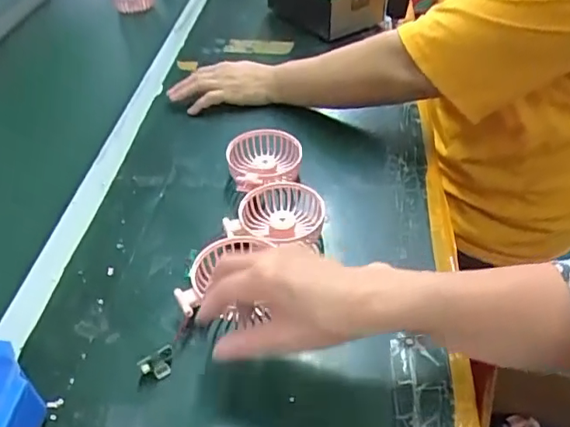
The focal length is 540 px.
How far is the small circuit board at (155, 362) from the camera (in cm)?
46.8
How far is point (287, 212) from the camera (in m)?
0.575
